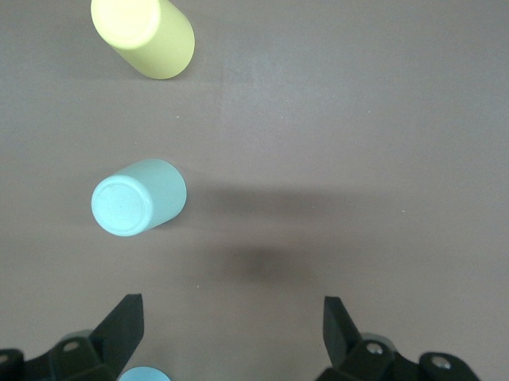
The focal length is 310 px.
In the image from the wrist camera, what shift lines the gripper up on the yellow cup located at (x=149, y=32)?
1. 0.075 m to the right / 0.178 m up
2. 0.075 m to the left / 0.178 m down
3. 0.075 m to the right / 0.178 m down
4. 0.075 m to the left / 0.178 m up
4
vertical offset of the blue cup located at (x=145, y=194) from the tool axis in the gripper's own frame?
1. 0.045 m down
2. 0.045 m up
2
remaining gripper advance to the blue cup located at (x=145, y=194)?
1. 0.111 m
2. 0.066 m
3. 0.039 m
1
